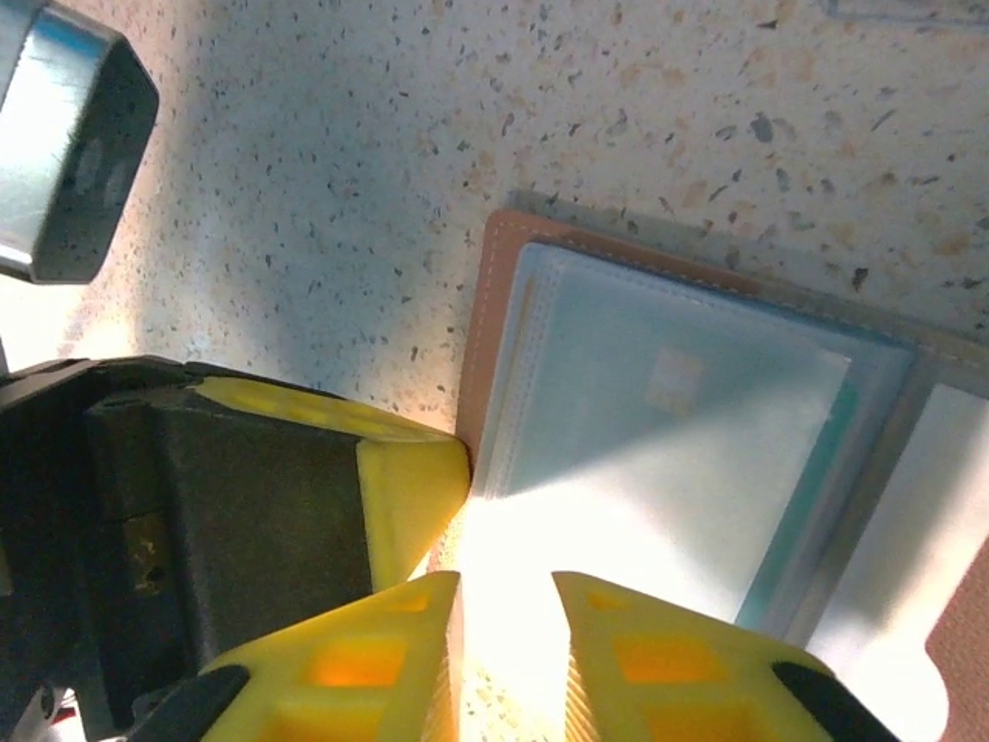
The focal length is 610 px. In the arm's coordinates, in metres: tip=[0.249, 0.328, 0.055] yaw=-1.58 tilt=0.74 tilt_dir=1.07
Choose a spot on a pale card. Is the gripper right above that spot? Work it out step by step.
Pale card: at (680, 419)
Going straight down, the gripper lands at: (601, 541)
Gap right in the picture ≈ 0.016 m
Gap up in the picture ≈ 0.025 m
Picture right, in the arm's axes = (cos(yaw), sin(yaw)) = (cos(-1.58), sin(-1.58)) = (-0.009, -1.000)
Picture up, in the arm's axes = (-sin(yaw), cos(yaw)) = (1.000, -0.009)
Move = gap right × picture right + gap up × picture up = 0.016 × (-0.009, -1.000) + 0.025 × (1.000, -0.009) = (0.025, -0.016) m
Target = tip + move = (0.249, 0.328) + (0.025, -0.016) = (0.274, 0.312) m
Length of the move = √(0.025² + (-0.016)²) = 0.030 m
Lined up (within 0.02 m)? 0.030 ≥ 0.02, so no
